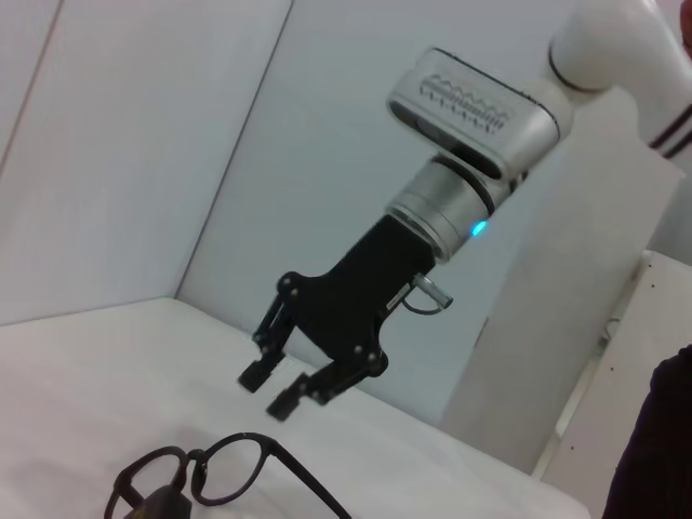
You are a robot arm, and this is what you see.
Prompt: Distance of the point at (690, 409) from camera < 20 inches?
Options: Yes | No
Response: No

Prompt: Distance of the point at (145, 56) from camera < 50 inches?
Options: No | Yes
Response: Yes

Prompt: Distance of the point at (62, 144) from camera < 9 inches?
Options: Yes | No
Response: No

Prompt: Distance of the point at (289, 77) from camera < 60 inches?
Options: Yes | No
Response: Yes

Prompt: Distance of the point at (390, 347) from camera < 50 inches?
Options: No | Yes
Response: Yes

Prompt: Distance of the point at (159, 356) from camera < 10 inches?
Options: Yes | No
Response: No

